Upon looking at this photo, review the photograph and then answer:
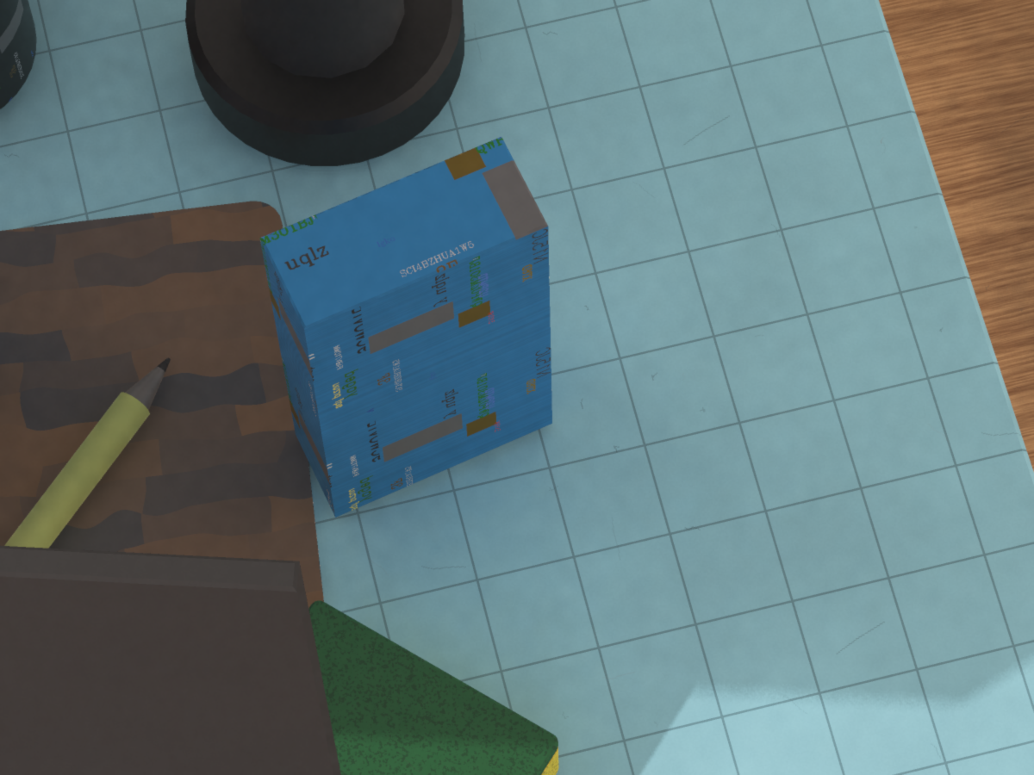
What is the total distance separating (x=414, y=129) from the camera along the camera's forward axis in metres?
1.479

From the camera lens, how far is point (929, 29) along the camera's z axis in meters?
2.559

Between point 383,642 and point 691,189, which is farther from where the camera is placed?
point 691,189

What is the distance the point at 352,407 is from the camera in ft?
4.393

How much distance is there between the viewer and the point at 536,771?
134.7 centimetres

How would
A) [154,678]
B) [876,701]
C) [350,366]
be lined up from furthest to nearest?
[876,701] → [350,366] → [154,678]

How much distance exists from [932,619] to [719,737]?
92 millimetres

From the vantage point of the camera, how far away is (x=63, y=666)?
98.4 cm

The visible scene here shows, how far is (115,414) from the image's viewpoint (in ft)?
4.679

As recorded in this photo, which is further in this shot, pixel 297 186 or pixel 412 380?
pixel 297 186

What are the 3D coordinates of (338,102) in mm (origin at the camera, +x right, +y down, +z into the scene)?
(-69, -110, 1456)

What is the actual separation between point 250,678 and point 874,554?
1.565 feet

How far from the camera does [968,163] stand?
2.519m

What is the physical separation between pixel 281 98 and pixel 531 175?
4.06 inches

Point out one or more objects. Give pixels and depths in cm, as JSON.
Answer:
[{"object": "sponge", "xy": [415, 711], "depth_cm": 135.7}]

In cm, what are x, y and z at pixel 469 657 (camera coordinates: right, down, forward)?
(-1.8, 10.0, 140.2)

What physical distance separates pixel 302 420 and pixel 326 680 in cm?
9.8

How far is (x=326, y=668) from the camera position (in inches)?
53.71
